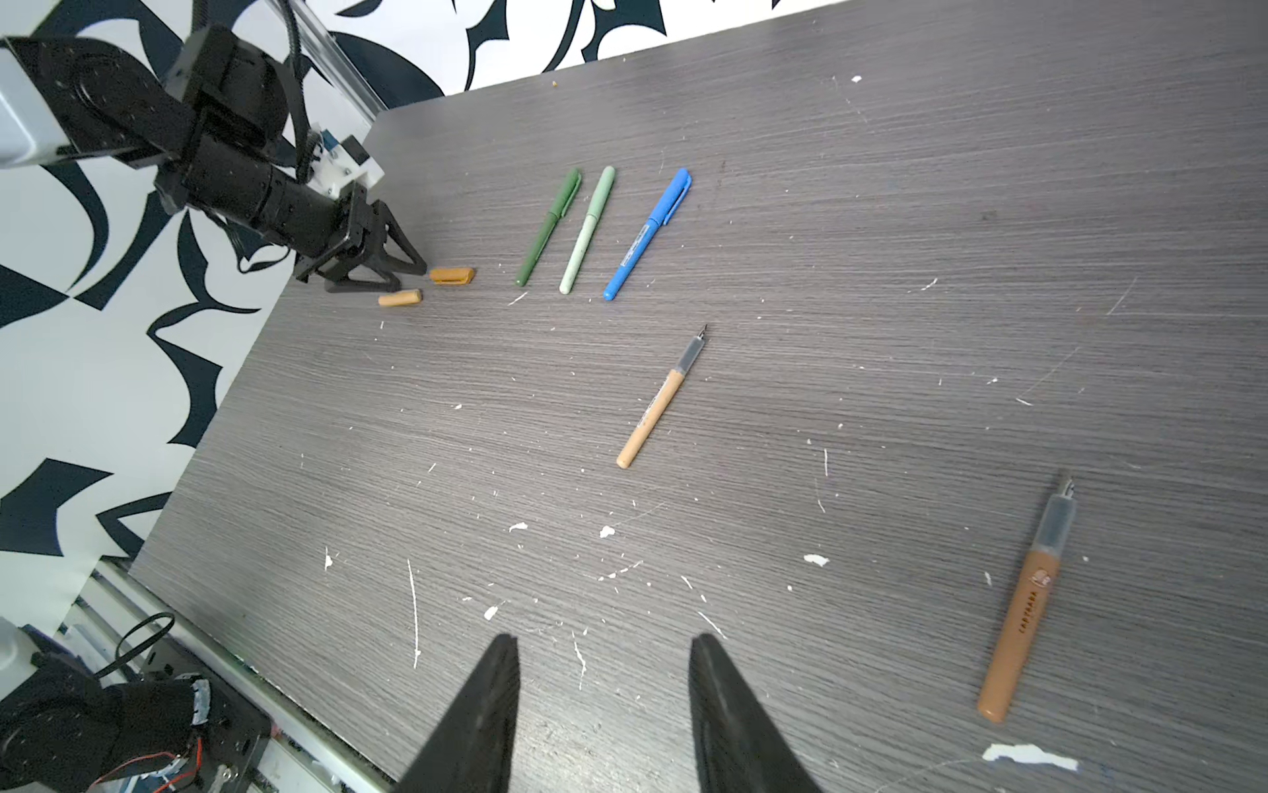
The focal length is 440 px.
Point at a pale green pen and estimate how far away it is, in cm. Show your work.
Pixel: (609, 172)
Edge pixels: (563, 292), (611, 167)
Size in the image = sqrt((611 - 563)^2 + (292 - 167)^2) = 134 px
True size ≈ 13.8 cm
Depth = focal length * true size / size in the image = 440 * 13.8 / 134 = 45.3 cm
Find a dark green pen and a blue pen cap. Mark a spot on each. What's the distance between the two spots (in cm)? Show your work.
Dark green pen: pixel (570, 188), depth ≈ 47.0 cm
Blue pen cap: pixel (671, 199), depth ≈ 40.8 cm
Gap in the image plane ≈ 10.5 cm
Depth gap = 47.0 - 40.8 = 6.2 cm
Total distance = sqrt(gap in the image plane^2 + depth gap^2) = sqrt(10.5^2 + 6.2^2) = 12.2 cm
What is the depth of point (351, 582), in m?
0.395
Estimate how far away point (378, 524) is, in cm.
40.9
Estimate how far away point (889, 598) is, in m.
0.245
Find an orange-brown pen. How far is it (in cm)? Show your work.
Pixel: (1041, 566)
Edge pixels: (989, 719), (1070, 478)
Size in the image = sqrt((1070 - 989)^2 + (719 - 478)^2) = 254 px
True size ≈ 12.1 cm
Depth = focal length * true size / size in the image = 440 * 12.1 / 254 = 21.0 cm
